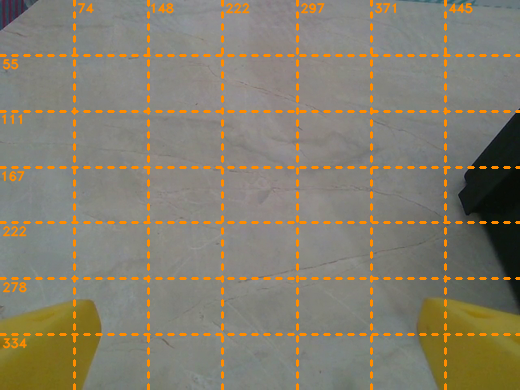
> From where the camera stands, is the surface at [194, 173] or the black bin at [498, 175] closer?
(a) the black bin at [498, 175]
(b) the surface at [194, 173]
a
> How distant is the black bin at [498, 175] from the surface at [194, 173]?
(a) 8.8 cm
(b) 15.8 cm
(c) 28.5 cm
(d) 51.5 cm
b
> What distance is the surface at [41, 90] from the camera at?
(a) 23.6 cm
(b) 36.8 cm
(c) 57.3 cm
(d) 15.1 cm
a
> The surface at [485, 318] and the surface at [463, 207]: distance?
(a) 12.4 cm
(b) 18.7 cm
a
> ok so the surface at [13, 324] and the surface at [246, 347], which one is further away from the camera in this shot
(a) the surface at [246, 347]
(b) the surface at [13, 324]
a
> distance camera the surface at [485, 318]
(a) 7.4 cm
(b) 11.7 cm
a
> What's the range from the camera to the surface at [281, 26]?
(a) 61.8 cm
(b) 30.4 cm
b
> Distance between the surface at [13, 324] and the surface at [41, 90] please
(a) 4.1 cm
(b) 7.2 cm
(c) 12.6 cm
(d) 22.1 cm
d
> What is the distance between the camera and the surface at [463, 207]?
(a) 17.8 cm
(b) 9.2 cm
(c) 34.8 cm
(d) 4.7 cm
a
